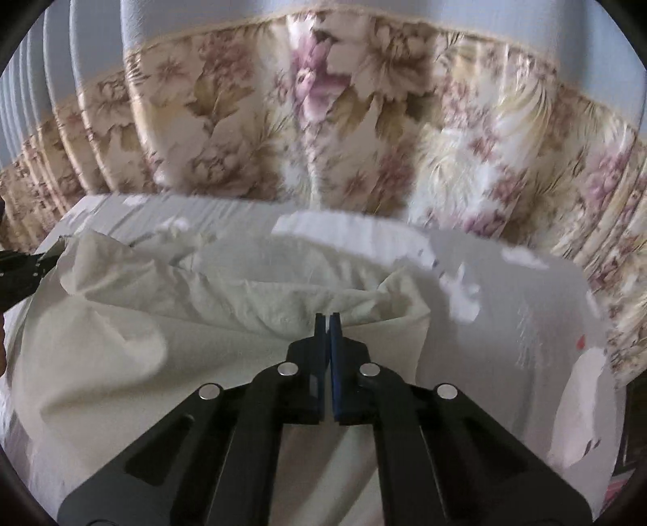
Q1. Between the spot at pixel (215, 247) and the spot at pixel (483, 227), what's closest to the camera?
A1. spot at pixel (215, 247)

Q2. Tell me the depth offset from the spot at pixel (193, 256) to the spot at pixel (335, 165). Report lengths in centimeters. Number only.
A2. 10.6

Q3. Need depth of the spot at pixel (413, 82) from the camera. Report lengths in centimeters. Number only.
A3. 26.4

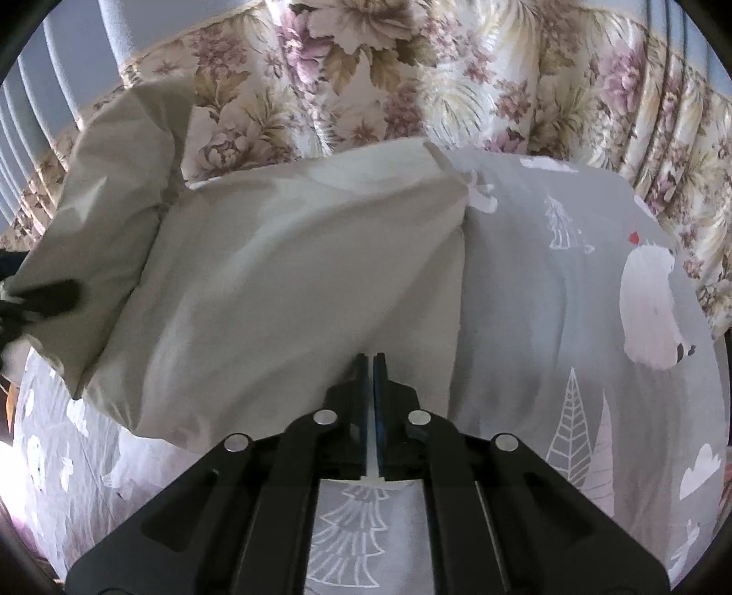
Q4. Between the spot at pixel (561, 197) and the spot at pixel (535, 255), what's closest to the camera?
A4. spot at pixel (535, 255)

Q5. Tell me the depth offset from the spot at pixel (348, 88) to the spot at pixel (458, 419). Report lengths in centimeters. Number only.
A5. -16.9

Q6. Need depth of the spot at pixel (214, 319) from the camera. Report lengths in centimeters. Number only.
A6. 12.3

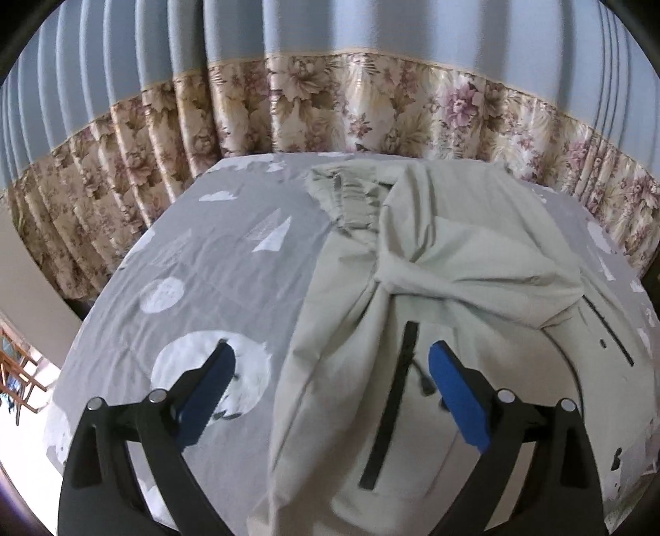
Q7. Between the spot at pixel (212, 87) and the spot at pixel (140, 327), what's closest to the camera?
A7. spot at pixel (140, 327)

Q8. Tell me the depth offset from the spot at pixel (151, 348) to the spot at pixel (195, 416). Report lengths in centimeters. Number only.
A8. -13.2

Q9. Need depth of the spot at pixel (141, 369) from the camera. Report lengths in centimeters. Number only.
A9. 18.2

